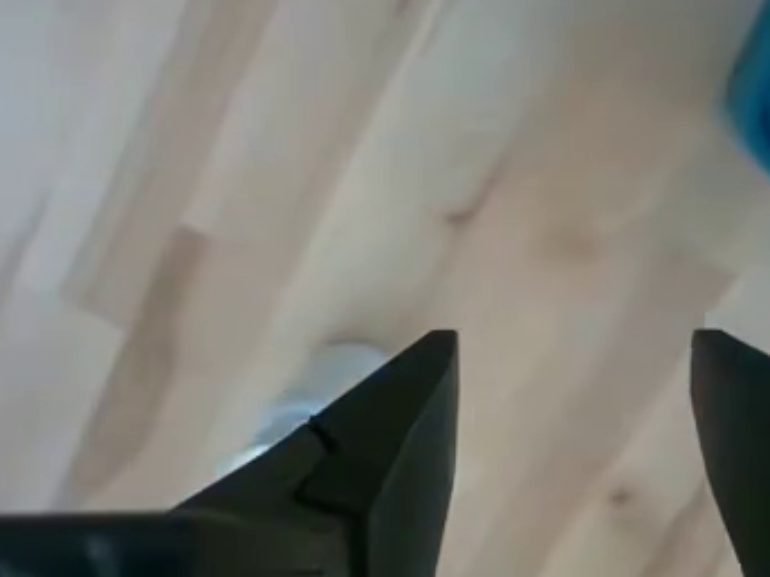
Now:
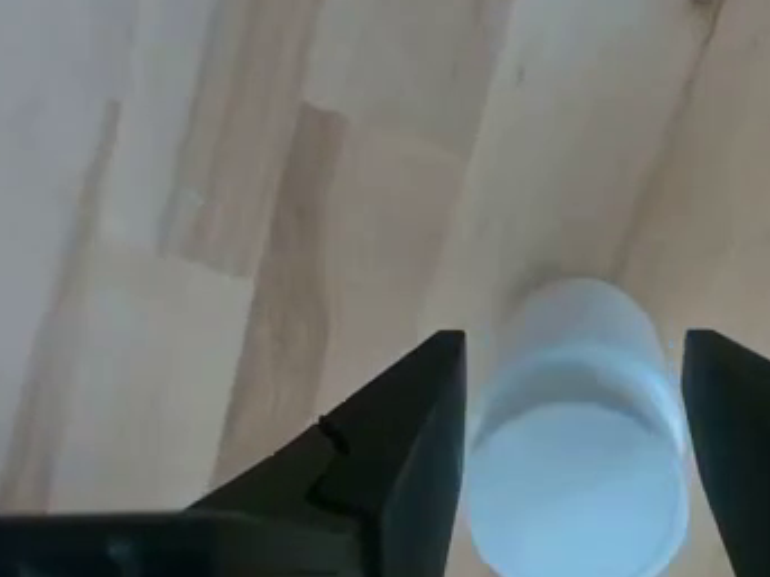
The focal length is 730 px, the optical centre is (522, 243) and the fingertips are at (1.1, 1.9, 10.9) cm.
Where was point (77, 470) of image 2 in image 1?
out of view
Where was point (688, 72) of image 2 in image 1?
[440, 260]
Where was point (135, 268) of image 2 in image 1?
[40, 309]
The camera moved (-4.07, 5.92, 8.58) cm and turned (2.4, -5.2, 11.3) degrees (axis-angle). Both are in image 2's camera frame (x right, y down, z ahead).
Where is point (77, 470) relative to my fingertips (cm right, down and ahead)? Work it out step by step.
Same point in image 1: out of view, so can't triangulate
Depth by eye ≈ 20.0 cm
Right of the camera = (x - centre x) × depth / focal length = (77 - 522) × 20.0 / 730 = -12.2 cm
Down from the camera = (y - centre y) × depth / focal length = (470 - 243) × 20.0 / 730 = 6.2 cm
From the fingertips = (right, down, depth) - fingertips = (-12.2, 6.2, 20.0) - (1.1, 1.9, 10.9) = (-13.3, 4.3, 9.1) cm
Between the fingers? no
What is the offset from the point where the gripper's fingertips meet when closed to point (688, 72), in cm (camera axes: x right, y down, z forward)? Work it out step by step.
Same point in image 1: (440, 260)
Lens distortion: small
Without the rotation = (440, 260) rotated by (-2.4, 5.2, -11.3) degrees = (514, 299)
Disparity in y = 299 - 72 = 227 px
Pixels from centre = 299 - 243 = 56 px
Depth = (focal length × move down - pixels from centre × move ahead) / disparity = (730 × 5.92 - 56 × 8.58) / 227 = (4321.6 - 480.48) / 227 = 3841.12 / 227 = 16.9 cm
Right of the camera = (x - centre x) × depth / focal length = (688 - 522) × 16.9 / 730 = 3.8 cm
Down from the camera = (y - centre y) × depth / focal length = (72 - 243) × 16.9 / 730 = -4.0 cm
From the fingertips = (right, down, depth) - fingertips = (3.8, -4.0, 16.9) - (1.1, 1.9, 10.9) = (2.7, -5.9, 6.0) cm
Between the fingers? no
